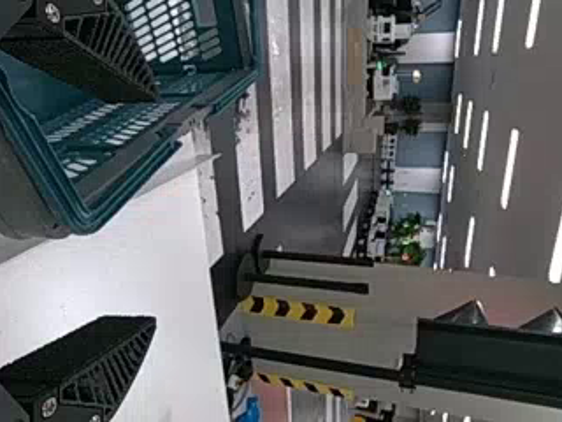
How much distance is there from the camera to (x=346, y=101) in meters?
6.53

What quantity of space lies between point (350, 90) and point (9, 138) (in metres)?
6.88

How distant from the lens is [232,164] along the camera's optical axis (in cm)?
246.9

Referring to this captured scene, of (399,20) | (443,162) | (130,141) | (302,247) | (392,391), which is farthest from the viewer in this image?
(443,162)

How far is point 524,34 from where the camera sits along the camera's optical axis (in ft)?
17.90

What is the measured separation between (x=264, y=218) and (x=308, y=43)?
2098 mm

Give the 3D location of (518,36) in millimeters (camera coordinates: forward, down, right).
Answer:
(5711, -2733, 3713)

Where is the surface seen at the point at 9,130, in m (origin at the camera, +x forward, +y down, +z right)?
(0.171, -0.035, -0.118)

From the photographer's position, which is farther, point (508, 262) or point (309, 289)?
point (508, 262)

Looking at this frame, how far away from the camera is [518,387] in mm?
1525

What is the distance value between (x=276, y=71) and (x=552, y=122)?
3.34 m

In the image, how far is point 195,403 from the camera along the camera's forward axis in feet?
2.15

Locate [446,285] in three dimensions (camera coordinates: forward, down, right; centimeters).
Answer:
(277.7, 55.7, 123.6)

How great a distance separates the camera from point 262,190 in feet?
9.93

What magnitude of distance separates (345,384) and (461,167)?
919.6cm

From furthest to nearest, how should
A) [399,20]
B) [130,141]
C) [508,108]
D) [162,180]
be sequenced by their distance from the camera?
[399,20] → [508,108] → [162,180] → [130,141]

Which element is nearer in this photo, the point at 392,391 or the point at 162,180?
the point at 162,180

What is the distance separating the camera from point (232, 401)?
8.379 feet

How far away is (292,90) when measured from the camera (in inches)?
141.15

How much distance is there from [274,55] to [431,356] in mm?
2485

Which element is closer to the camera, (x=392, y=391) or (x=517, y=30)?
(x=392, y=391)

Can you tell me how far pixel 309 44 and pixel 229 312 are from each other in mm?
2956

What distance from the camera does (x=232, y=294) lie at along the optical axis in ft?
8.54
